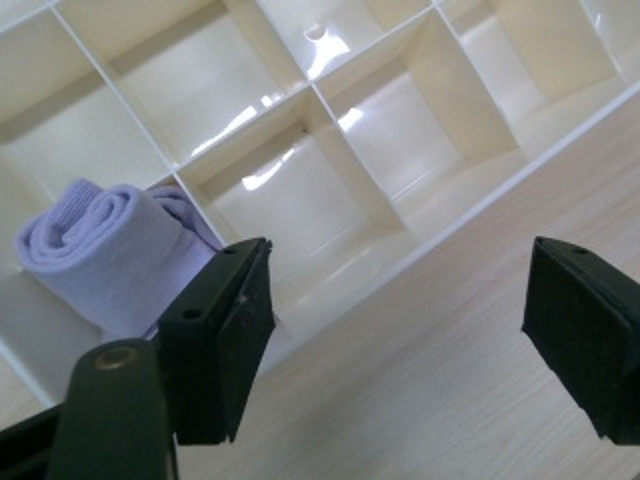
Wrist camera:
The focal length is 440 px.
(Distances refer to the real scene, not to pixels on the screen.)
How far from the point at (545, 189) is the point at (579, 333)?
About 17cm.
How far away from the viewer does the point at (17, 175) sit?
About 19cm.
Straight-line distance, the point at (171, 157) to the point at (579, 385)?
About 18cm.
